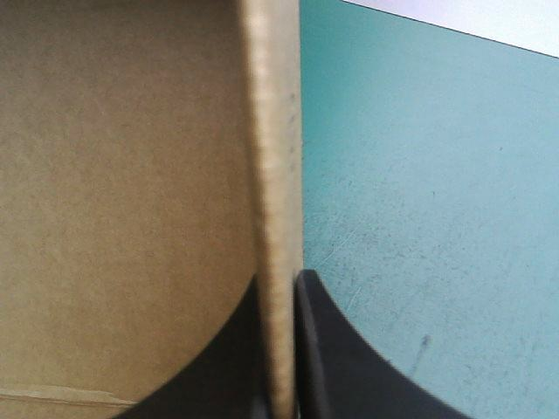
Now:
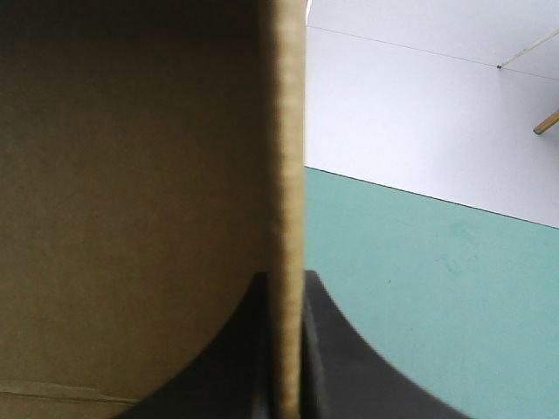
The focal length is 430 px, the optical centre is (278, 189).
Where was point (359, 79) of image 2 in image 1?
out of view
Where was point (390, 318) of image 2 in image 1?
[492, 184]
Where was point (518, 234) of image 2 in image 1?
out of view
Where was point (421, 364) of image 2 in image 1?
[517, 232]
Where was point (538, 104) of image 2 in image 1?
out of view
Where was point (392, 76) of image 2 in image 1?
out of view
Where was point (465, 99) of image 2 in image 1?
out of view
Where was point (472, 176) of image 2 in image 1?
out of view
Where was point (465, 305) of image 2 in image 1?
out of view
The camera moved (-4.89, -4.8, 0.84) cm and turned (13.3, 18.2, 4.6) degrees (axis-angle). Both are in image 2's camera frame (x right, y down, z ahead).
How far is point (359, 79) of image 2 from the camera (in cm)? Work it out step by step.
Same point in image 1: out of view, so can't triangulate
Estimated depth ≈ 169.7 cm
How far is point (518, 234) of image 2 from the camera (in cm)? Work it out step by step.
Same point in image 1: out of view, so can't triangulate
Estimated depth ≈ 56.3 cm
